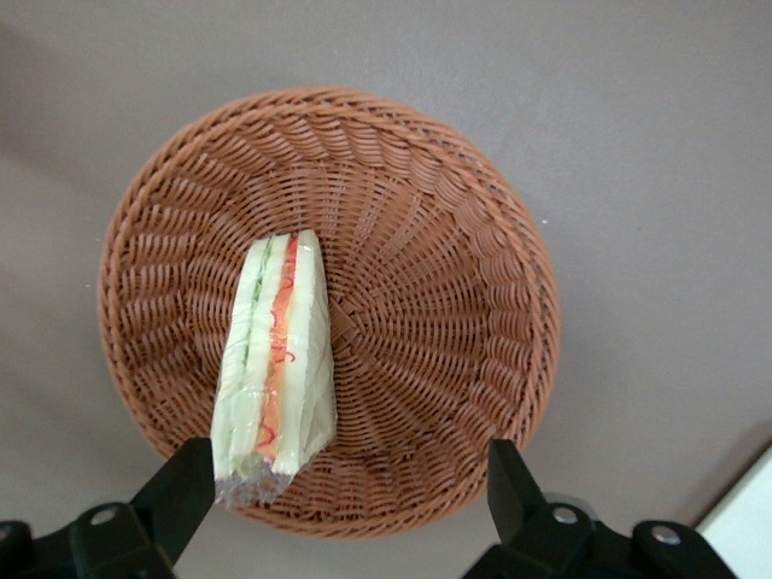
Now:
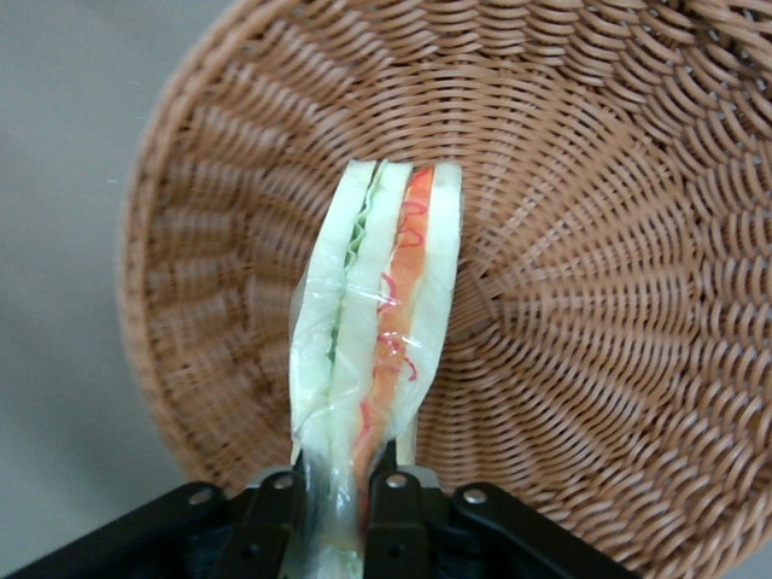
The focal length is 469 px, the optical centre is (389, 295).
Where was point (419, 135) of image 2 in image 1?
[277, 220]
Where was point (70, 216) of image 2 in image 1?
[63, 315]
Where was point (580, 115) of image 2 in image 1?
[374, 187]
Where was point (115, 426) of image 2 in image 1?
[128, 456]
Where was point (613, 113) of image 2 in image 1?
[395, 181]
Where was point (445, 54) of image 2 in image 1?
[282, 165]
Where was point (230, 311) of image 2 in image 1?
[187, 358]
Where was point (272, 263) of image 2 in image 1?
[206, 320]
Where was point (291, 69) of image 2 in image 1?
[184, 199]
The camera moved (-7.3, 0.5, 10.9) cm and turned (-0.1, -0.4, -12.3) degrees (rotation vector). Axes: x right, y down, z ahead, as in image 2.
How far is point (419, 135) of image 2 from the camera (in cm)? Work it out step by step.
Match in image 1: (277, 220)
Lens distortion: small
With the camera's turn undone = (277, 220) rotated by (0.1, 0.4, 12.3) degrees = (299, 198)
Parallax in x = 299 − 419 = -120 px
Pixels from centre = 299 − 389 = -90 px
Depth = (focal length × move right − pixels from centre × move ahead) / parallax = (469 × (-7.3) − (-90) × 10.9) / (-120) = (-3423.7 − (-981)) / (-120) = -2442.7 / (-120) = 20.4 cm
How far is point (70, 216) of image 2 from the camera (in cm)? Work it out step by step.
Match in image 1: (63, 315)
Lens distortion: small
With the camera's turn undone = (63, 315) rotated by (0.1, 0.4, 12.3) degrees = (71, 245)
Parallax in y = 245 − 216 = 29 px
Pixels from centre = 245 − 295 = -50 px
Depth = (focal length × move down − pixels from centre × move ahead) / parallax = (469 × 0.5 − (-50) × 10.9) / 29 = (234.5 − (-545)) / 29 = 779.5 / 29 = 26.9 cm
